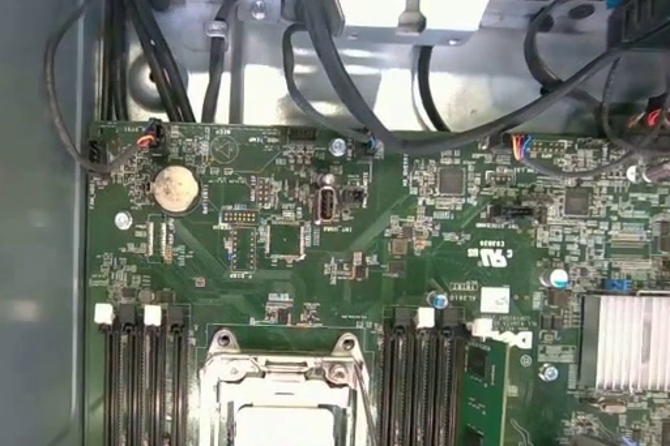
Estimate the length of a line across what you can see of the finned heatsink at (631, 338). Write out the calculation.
Real span ≈ 4.2 cm
Edges: (631, 296), (631, 390)
Apparent span = 390 − 296 = 94 px
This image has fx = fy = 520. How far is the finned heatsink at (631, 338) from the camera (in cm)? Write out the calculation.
Distance from the camera = focal length × real span ÷ apparent span = 520 × 4.2 ÷ 94 = 23.2 cm
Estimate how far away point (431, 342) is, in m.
0.229
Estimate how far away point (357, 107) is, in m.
0.185
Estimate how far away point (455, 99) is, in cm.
24.3
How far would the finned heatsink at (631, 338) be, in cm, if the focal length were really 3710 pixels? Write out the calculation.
Distance from the camera = focal length × real span ÷ apparent span = 3710 × 4.2 ÷ 94 = 165.8 cm
